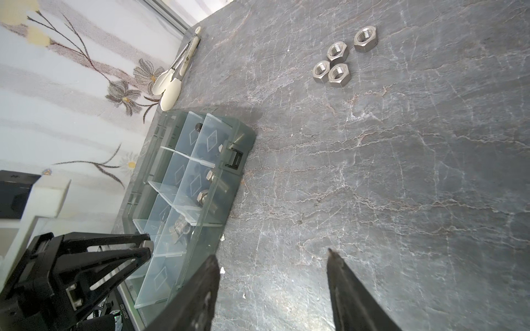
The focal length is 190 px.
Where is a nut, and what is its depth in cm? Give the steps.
Pixel: (365, 42)
Opposite edges: (363, 28), (367, 51)
Span in pixels = sqrt((367 - 363)^2 + (51 - 28)^2) = 23 px
True span ≈ 2.7 cm
Depth = focal length * true span / span in pixels = 190 * 2.7 / 23 = 22.3 cm
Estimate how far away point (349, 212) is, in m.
0.190
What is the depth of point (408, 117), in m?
0.181
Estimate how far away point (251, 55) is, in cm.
37.0
